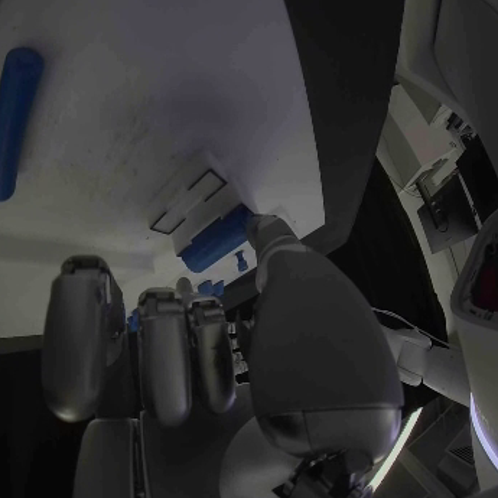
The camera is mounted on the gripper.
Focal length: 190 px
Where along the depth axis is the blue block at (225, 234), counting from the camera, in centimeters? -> About 13.8 cm.
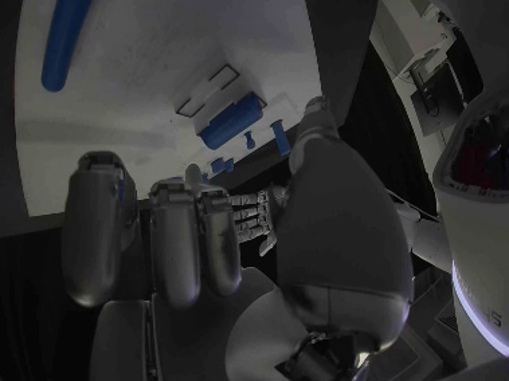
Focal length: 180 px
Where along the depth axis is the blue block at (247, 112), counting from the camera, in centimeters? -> About 14.9 cm.
